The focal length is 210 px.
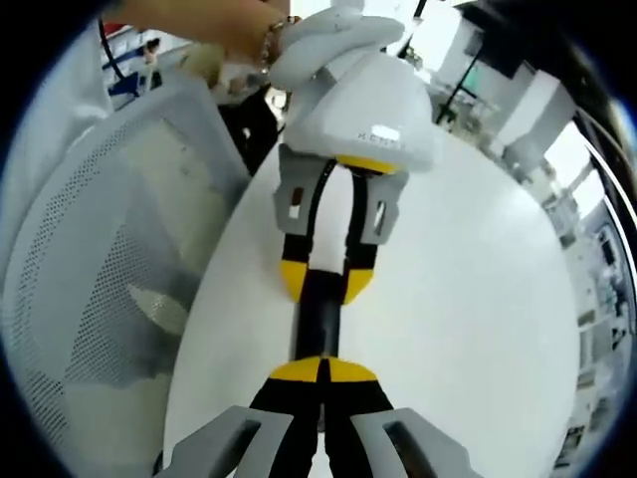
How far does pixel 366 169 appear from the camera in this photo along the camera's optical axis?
0.081m

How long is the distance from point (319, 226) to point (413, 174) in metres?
0.216

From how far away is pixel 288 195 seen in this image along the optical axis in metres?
0.141

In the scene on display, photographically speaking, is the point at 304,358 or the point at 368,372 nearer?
the point at 368,372

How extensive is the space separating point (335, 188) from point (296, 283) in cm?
15.2

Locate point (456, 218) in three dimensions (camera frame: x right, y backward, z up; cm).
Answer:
(23.1, -30.2, 6.0)

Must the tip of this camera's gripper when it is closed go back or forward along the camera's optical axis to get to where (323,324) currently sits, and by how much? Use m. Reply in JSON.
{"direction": "forward", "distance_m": 0.050}

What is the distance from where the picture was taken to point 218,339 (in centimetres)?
16.5

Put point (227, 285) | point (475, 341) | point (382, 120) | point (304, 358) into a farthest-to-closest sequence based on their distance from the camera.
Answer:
1. point (475, 341)
2. point (227, 285)
3. point (304, 358)
4. point (382, 120)

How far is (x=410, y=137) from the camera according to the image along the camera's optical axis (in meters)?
0.063

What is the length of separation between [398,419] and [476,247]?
0.341 m

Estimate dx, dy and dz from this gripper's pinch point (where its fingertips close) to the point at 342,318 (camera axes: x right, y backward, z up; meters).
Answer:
(0.010, -0.070, -0.007)

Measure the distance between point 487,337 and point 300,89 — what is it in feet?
1.131

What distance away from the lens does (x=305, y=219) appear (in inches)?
5.92

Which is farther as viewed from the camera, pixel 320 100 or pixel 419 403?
pixel 419 403

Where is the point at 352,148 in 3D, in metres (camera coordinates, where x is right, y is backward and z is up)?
(0.012, -0.068, 0.038)

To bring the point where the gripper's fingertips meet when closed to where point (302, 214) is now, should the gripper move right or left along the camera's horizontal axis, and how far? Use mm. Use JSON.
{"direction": "left", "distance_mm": 24}

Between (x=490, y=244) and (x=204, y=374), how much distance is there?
0.464 meters

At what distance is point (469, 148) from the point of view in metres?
0.494

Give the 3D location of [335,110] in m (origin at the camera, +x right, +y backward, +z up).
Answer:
(0.005, -0.060, 0.050)

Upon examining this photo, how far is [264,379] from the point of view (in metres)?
0.159

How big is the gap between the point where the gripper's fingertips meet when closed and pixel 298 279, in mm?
66

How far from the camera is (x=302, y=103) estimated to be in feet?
0.233

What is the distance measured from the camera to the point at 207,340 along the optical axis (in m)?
0.162

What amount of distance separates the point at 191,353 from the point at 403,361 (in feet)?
0.688

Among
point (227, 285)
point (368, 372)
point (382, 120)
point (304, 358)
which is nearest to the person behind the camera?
point (382, 120)

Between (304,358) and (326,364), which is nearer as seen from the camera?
(326,364)
